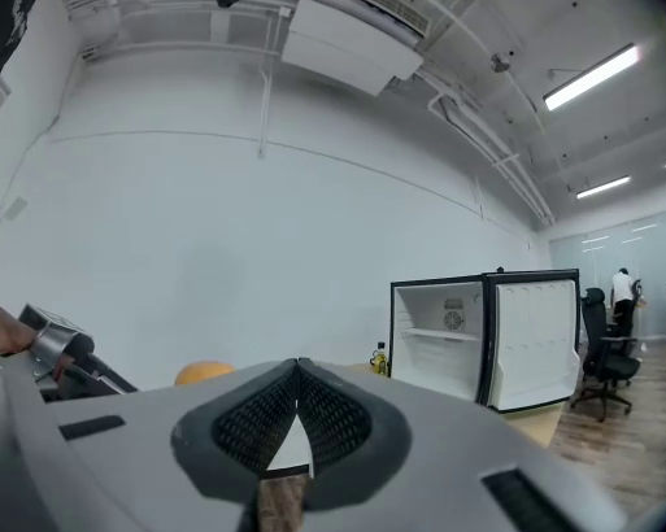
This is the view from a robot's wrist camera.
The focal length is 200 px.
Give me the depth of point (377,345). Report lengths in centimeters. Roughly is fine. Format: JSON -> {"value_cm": 120}
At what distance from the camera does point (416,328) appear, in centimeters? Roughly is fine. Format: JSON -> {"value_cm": 88}
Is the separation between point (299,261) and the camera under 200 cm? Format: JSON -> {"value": true}
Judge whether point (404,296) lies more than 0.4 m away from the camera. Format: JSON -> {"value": true}
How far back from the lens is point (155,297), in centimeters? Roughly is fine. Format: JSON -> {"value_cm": 69}
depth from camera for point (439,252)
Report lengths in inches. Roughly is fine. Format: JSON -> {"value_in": 63}
